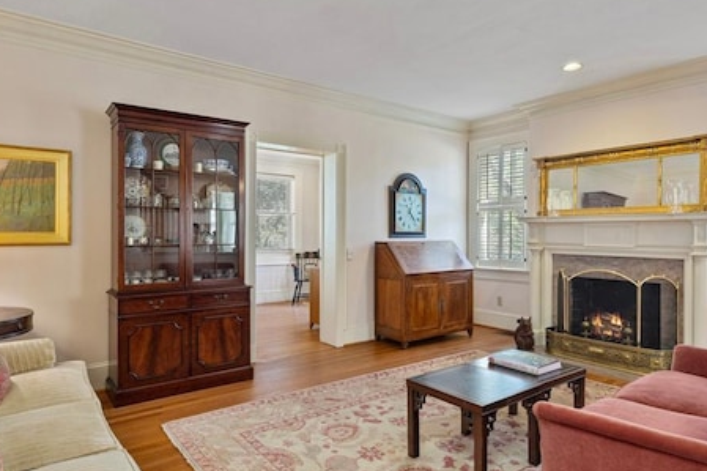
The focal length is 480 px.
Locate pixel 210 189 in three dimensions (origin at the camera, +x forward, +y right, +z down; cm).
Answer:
(404, -121, -38)

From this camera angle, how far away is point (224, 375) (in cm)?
388

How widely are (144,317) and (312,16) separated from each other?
2.47 m

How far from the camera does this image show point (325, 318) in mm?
5420

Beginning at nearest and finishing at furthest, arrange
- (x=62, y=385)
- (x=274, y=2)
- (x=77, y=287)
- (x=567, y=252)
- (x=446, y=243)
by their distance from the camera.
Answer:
(x=62, y=385)
(x=274, y=2)
(x=77, y=287)
(x=567, y=252)
(x=446, y=243)

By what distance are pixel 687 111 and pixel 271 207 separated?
6.47 m

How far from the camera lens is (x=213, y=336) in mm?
3856

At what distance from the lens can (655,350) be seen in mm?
4205

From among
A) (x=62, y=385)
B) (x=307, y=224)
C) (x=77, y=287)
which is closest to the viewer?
(x=62, y=385)

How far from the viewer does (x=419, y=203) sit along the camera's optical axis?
5892 millimetres

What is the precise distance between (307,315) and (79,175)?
167 inches

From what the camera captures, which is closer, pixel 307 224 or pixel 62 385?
pixel 62 385

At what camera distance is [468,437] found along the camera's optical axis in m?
2.93

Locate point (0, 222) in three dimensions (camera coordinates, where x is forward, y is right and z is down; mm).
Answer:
(3345, -2457, -86)

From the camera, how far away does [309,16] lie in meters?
3.27

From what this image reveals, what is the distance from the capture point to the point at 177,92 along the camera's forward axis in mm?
4091

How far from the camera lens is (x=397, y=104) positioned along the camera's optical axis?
5530 mm

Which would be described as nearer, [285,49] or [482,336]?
[285,49]

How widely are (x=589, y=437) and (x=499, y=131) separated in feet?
16.1

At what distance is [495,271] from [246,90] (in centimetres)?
373

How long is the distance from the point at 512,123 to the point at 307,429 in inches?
177

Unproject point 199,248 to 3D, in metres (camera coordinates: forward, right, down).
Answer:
(3.97, -1.28, 0.11)

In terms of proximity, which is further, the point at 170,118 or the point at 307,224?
the point at 307,224
